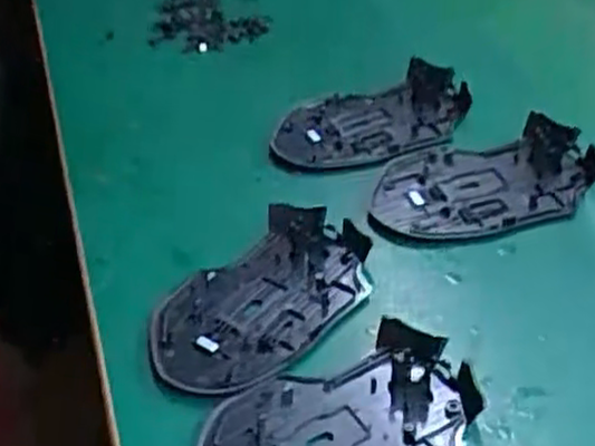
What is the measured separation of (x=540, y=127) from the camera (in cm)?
43.1

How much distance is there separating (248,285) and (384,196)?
0.297 feet

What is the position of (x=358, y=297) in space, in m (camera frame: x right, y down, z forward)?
(0.028, 0.034, 0.370)

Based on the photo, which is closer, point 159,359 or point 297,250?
point 159,359

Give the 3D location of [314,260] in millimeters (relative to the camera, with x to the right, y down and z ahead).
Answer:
(8, 18, 391)

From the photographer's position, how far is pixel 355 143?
46.9cm

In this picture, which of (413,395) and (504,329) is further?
(504,329)

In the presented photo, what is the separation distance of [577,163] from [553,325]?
4.45 inches

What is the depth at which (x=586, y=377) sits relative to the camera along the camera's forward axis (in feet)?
1.081

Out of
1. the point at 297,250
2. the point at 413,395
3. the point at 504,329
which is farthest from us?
the point at 297,250

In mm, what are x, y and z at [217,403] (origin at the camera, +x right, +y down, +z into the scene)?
(-33, 75, 329)

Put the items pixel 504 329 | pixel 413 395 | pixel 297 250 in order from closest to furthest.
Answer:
1. pixel 413 395
2. pixel 504 329
3. pixel 297 250

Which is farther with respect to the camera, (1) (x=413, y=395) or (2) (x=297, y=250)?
(2) (x=297, y=250)

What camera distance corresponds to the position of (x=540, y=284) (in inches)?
14.55

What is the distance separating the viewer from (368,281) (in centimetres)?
38.0

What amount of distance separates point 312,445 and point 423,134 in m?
0.218

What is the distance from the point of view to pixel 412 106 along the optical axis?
493 millimetres

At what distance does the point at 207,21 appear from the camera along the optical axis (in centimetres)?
63.8

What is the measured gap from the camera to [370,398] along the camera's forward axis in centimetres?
32.9

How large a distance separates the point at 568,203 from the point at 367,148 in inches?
4.48

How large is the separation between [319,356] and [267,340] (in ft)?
0.084

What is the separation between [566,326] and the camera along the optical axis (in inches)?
13.86

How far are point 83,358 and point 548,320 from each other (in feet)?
2.946
